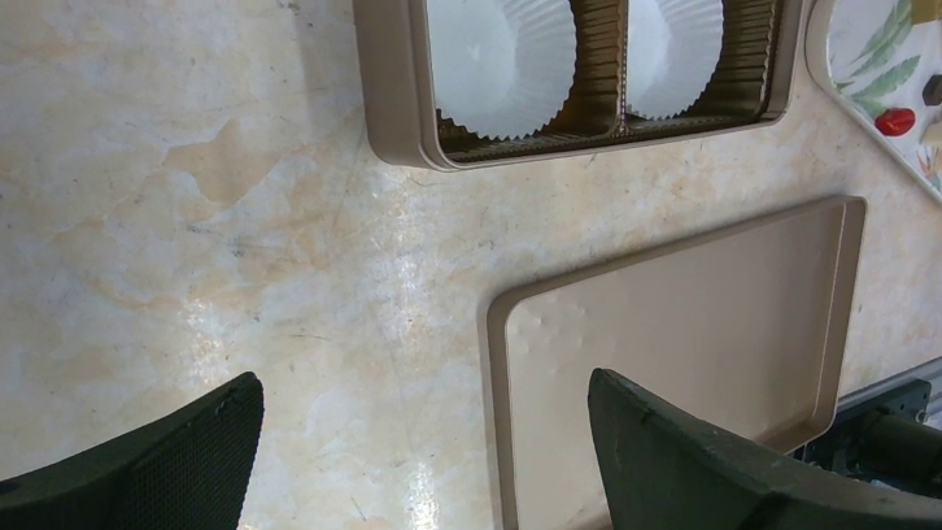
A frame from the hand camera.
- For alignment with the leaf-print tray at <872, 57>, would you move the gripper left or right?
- right
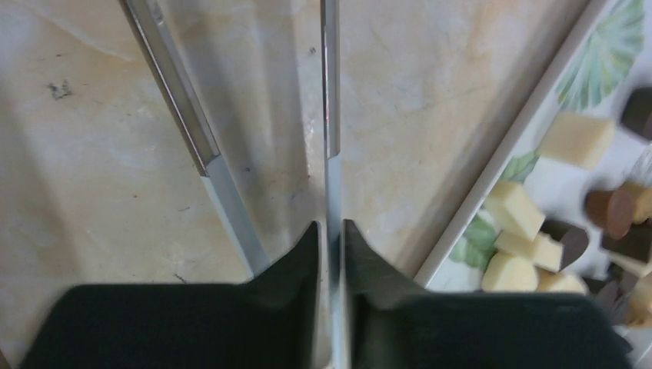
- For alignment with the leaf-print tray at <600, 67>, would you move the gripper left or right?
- right
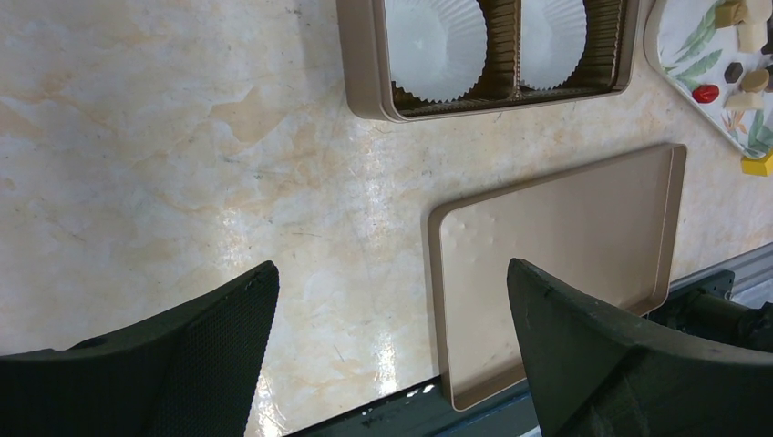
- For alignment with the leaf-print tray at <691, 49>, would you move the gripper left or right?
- right
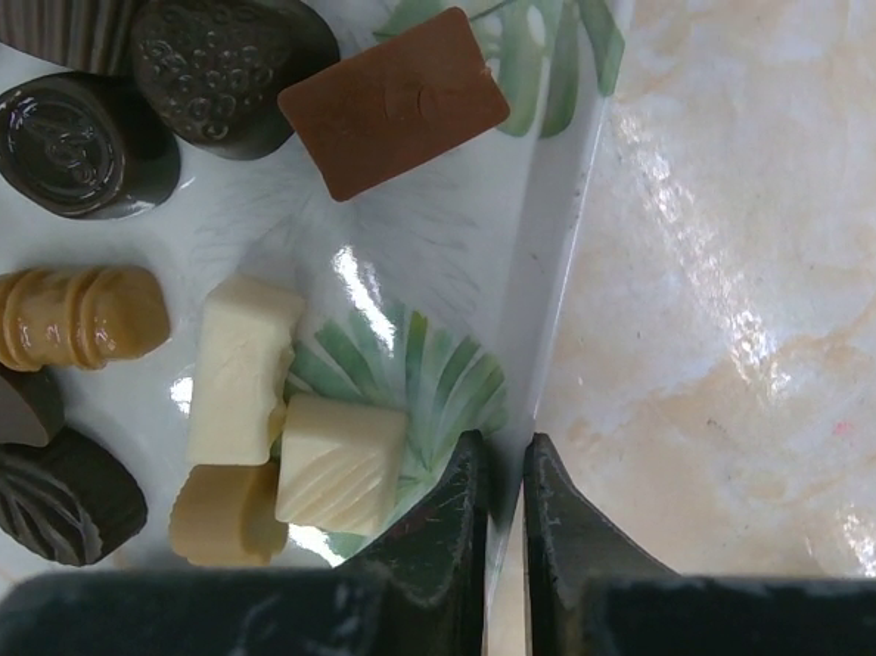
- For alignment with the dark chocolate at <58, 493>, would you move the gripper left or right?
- left
